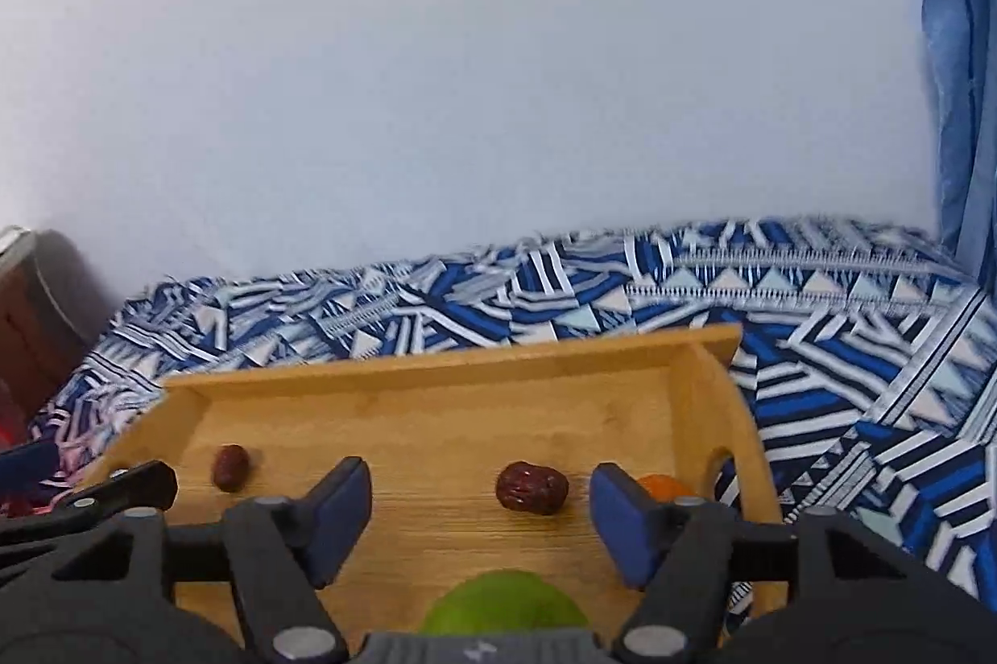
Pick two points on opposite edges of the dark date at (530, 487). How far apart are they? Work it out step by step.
Actual span ≈ 3.1 cm
Edge pixels: (497, 481), (567, 494)
Span in pixels = √((567 − 497)² + (494 − 481)²) = 71 px
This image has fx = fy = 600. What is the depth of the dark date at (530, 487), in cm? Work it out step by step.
Distance from the camera = focal length × actual span / span in pixels = 600 × 3.1 / 71 = 26.2 cm
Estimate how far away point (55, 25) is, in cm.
42.9
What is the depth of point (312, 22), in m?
0.427
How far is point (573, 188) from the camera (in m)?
0.495
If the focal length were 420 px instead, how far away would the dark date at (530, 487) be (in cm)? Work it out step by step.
Distance from the camera = focal length × actual span / span in pixels = 420 × 3.1 / 71 = 18.3 cm
